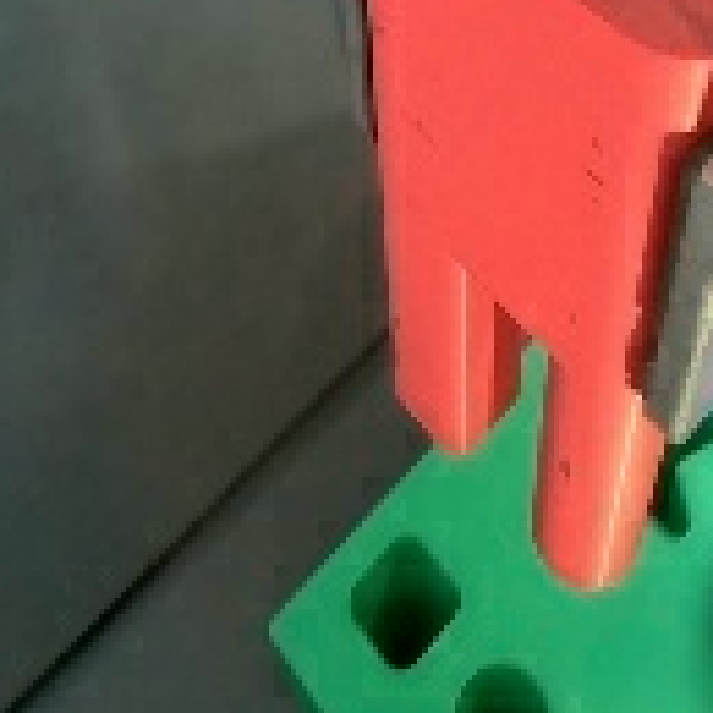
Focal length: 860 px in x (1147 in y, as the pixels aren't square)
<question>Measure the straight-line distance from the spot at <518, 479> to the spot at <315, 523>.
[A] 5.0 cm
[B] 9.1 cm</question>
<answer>B</answer>
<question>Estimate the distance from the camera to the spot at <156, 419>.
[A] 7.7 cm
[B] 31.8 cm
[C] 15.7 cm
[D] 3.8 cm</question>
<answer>B</answer>
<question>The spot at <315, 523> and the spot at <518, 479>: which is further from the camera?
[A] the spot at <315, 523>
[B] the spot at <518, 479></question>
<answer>A</answer>
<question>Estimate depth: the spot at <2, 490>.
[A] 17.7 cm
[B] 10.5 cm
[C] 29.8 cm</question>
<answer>C</answer>
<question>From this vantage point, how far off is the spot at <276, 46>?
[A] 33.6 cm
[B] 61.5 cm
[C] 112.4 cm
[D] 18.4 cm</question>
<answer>A</answer>
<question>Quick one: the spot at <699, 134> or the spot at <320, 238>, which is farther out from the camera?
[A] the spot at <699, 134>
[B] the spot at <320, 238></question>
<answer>B</answer>
